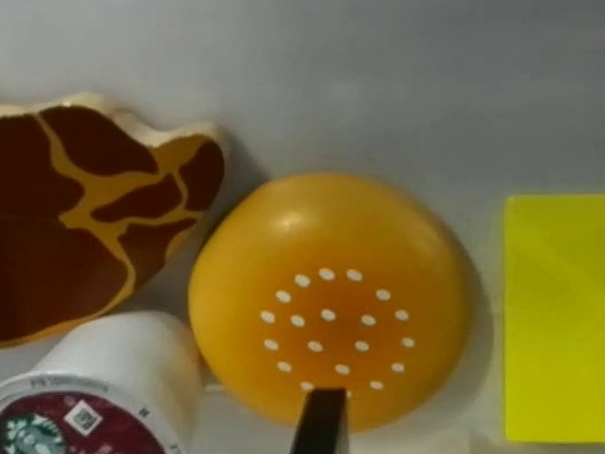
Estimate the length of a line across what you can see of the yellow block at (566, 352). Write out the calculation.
True size: about 6.2 cm
Opposite edges: (566, 196), (566, 443)
Size in pixels = 443 - 196 = 247 px
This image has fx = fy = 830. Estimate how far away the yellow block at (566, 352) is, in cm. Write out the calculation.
Depth = focal length * true size / size in pixels = 830 * 6.2 / 247 = 20.8 cm
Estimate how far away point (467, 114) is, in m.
0.20
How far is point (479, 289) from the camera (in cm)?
21.8
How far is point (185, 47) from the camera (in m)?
0.19
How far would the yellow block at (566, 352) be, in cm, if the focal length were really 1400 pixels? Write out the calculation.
Depth = focal length * true size / size in pixels = 1400 * 6.2 / 247 = 35.1 cm
